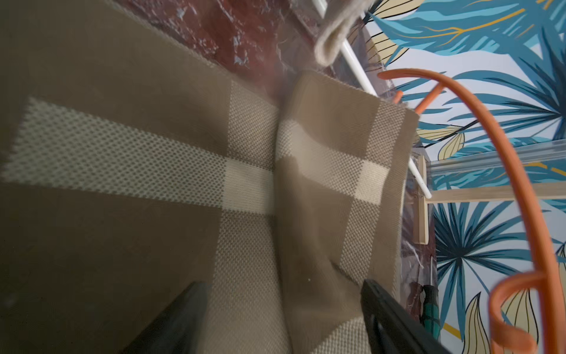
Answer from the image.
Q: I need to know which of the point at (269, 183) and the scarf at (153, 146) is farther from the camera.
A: the point at (269, 183)
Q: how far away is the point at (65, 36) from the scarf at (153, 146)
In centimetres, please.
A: ~5.3 cm
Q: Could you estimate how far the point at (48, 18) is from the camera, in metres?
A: ~0.084 m
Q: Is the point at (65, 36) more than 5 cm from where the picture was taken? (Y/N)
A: Y
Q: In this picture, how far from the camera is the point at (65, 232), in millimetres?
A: ~79 mm
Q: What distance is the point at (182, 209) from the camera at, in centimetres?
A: ~10.9 cm
